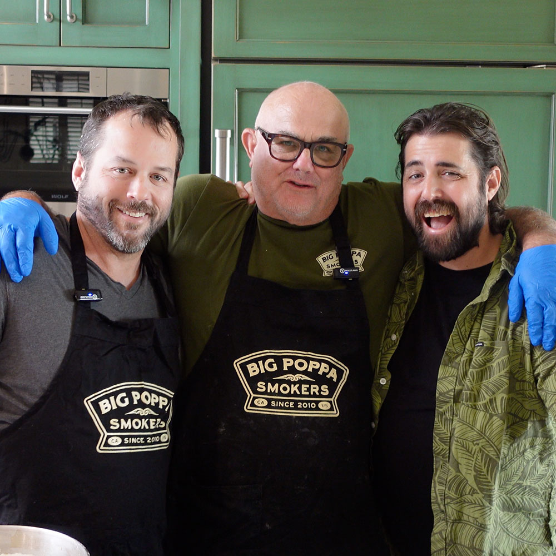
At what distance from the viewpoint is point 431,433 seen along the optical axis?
1199 millimetres

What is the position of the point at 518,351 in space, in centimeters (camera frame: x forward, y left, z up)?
(114, -42, -13)

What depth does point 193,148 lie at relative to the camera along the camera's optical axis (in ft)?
6.65

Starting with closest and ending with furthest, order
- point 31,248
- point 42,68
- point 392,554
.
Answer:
point 31,248 < point 392,554 < point 42,68

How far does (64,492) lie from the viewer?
1.03m

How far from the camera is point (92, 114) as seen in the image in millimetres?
1226

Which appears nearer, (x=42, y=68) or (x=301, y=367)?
(x=301, y=367)

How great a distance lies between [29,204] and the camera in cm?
112

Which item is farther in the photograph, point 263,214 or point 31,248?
point 263,214

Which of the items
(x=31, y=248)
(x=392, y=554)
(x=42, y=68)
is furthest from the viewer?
(x=42, y=68)

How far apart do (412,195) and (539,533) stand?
2.14ft

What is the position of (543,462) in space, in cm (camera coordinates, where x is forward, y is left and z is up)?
(109, -44, -31)

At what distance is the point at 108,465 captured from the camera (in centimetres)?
106

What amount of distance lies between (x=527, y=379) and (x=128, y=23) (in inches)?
61.7

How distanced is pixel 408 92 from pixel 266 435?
125 centimetres

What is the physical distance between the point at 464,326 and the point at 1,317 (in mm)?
802

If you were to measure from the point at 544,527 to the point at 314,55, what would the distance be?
147cm

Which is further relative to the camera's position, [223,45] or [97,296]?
[223,45]

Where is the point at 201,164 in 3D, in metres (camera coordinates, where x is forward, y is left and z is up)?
(2.09, 0.24, 0.36)

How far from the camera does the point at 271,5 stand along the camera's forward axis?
1988 mm

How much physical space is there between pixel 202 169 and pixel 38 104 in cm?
54

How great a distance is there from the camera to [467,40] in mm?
2010

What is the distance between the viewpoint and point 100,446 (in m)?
1.06
